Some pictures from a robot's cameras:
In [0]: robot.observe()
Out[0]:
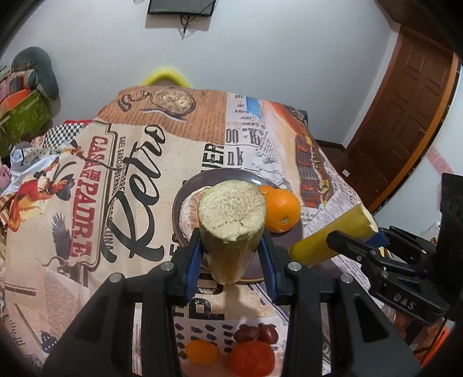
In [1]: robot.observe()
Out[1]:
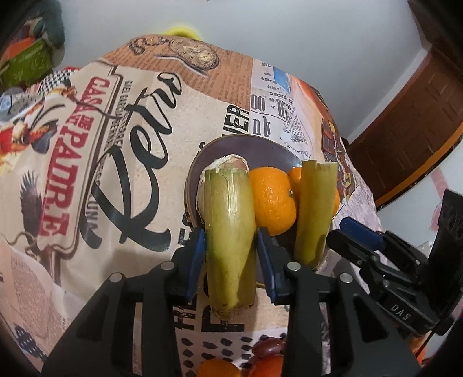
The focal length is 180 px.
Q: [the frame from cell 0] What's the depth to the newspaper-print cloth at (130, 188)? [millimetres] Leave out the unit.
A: 236
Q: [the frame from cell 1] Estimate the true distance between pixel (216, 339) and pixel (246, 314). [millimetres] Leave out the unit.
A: 39
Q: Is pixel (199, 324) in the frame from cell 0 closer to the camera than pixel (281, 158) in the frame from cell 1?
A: Yes.
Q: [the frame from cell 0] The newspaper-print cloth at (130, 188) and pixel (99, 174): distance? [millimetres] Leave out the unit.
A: 72
